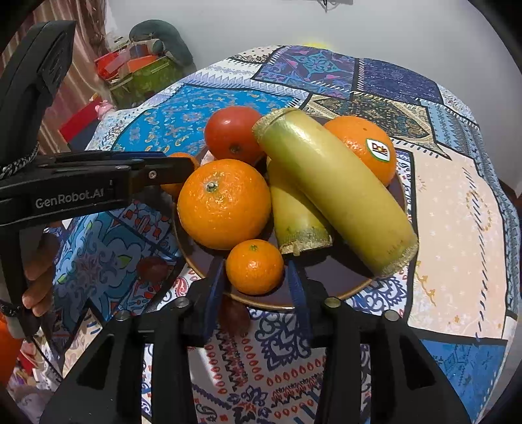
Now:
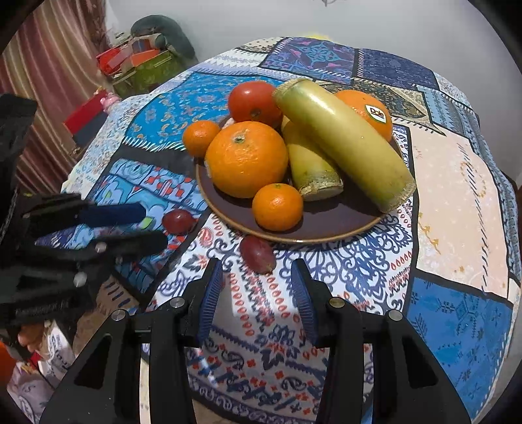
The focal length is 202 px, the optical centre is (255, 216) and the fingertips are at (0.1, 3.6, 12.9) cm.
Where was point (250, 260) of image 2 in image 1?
[225, 319]
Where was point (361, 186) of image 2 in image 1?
[353, 248]
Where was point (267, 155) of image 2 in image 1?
[243, 208]
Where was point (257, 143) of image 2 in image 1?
[232, 194]
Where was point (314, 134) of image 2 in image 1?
[300, 183]
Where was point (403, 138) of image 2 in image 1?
[406, 167]
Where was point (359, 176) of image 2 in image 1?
[351, 238]
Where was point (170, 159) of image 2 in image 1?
[149, 192]
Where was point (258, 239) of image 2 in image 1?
[232, 301]
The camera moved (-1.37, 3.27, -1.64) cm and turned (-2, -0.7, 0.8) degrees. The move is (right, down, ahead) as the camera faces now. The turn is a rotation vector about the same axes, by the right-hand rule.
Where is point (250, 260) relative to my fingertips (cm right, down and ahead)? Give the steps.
In image 1: (225, 319)
Lens distortion: too large to triangulate
Depth by eye: about 12.7 cm
Right of the camera = (x - centre x) * depth / focal length = (250 - 255) * 12.7 / 202 = -0.3 cm
Down from the camera = (y - centre y) * depth / focal length = (260 - 216) * 12.7 / 202 = 2.8 cm
From the fingertips = (right, down, depth) - fingertips = (-0.3, 2.8, 12.7) - (0.1, 3.6, 12.9) = (-0.4, -0.8, -0.2) cm
Between the fingers? yes
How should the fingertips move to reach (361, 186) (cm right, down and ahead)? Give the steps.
In image 1: (353, 248)
Lens distortion: too large to triangulate
Depth by eye: about 11.8 cm
Right of the camera: about 6.9 cm
Down from the camera: about -1.9 cm
From the fingertips = (right, down, depth) - fingertips = (6.9, -1.9, 11.8) - (0.1, 3.6, 12.9) = (6.8, -5.5, -1.1) cm
Between the fingers? no
